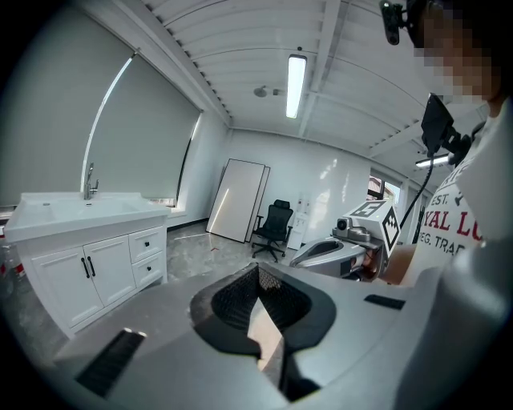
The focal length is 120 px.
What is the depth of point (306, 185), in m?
2.93
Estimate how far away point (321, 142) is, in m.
2.83
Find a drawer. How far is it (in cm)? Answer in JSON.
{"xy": [147, 243], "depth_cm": 68.5}
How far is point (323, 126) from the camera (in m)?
2.40
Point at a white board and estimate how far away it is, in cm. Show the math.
Position in the image: (234, 204)
Opposite edges: (217, 193), (254, 204)
Span in pixels = √((254 − 217)² + (204 − 193)²) = 39 px
True span ≈ 92.7 cm
Distance from the camera = focal length × true span ÷ span in pixels = 120 × 92.7 ÷ 39 = 285.2 cm
